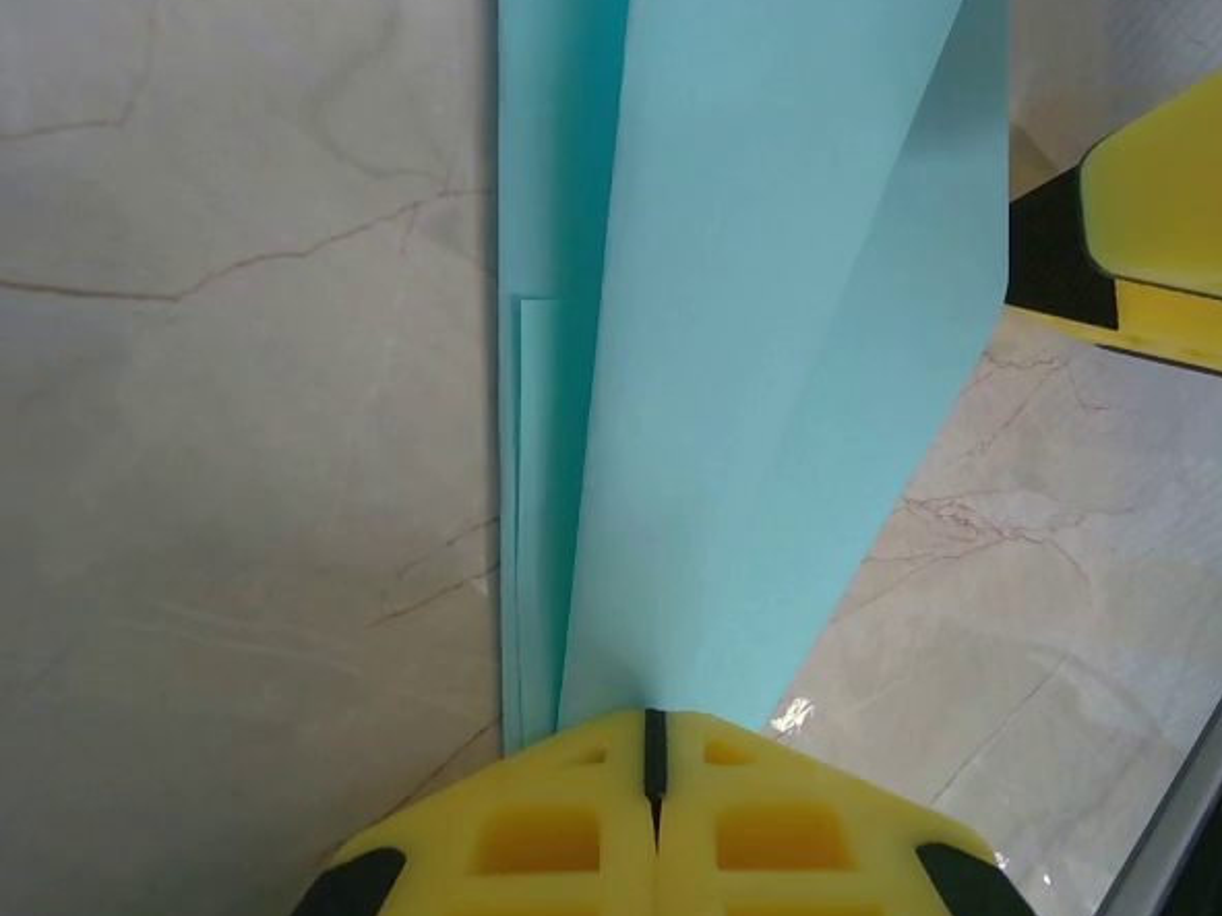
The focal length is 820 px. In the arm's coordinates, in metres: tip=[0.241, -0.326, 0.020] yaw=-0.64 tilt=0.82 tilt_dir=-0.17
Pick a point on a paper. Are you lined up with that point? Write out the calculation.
Paper: at (801, 278)
Going straight down, the gripper lands at: (632, 745)
Error right in the image ≈ 0.023 m
Error up in the image ≈ 0.055 m
Image right, in the arm's axes = (cos(yaw), sin(yaw)) = (cos(-0.64), sin(-0.64)) = (0.802, -0.597)
Image up, in the arm's axes = (-sin(yaw), cos(yaw)) = (0.597, 0.802)
Move = error right × image right + error up × image up = 0.023 × (0.802, -0.597) + 0.055 × (0.597, 0.802) = (0.051, 0.030) m
Goal = tip + move = (0.241, -0.326) + (0.051, 0.030) = (0.292, -0.296) m
Distance to move = √(0.051² + 0.030²) = 0.059 m
Lined up (within 0.02 m)? 0.059 ≥ 0.02, so no
